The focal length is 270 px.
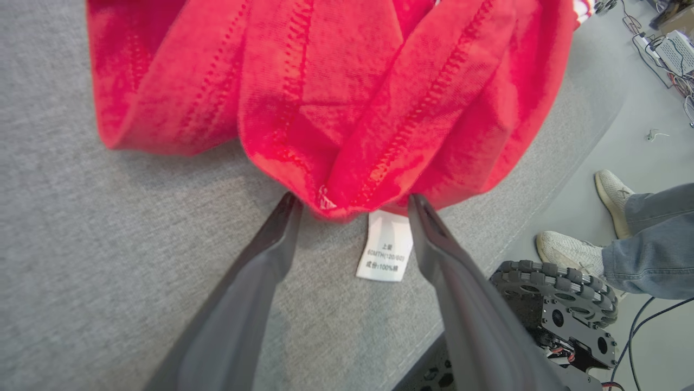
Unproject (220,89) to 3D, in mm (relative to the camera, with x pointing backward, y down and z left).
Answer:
(-72, -26, 34)

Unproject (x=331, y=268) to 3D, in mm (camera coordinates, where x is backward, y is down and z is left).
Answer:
(-116, 37, 6)

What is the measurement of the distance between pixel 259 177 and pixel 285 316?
0.06m

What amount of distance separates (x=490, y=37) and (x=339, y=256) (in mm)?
98

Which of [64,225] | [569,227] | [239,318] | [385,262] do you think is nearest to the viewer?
[239,318]

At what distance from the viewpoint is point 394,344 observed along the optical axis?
12.4cm

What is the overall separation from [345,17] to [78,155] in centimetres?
10.2

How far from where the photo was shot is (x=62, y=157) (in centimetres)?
8.6

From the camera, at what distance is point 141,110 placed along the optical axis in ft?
0.22

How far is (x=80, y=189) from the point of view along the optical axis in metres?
0.09

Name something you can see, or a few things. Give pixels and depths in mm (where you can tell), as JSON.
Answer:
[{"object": "person", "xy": [645, 245]}, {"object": "white label", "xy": [384, 252], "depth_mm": 130}, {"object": "bunched red hem", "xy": [347, 163], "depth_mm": 92}]

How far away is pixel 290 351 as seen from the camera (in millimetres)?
102

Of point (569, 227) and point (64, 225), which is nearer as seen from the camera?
point (64, 225)

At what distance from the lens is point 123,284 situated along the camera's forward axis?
0.08m

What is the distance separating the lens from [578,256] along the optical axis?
1.916ft

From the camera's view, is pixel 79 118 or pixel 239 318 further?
pixel 79 118

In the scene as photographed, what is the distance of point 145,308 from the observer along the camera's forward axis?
0.09 m

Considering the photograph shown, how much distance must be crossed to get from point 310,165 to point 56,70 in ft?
0.34
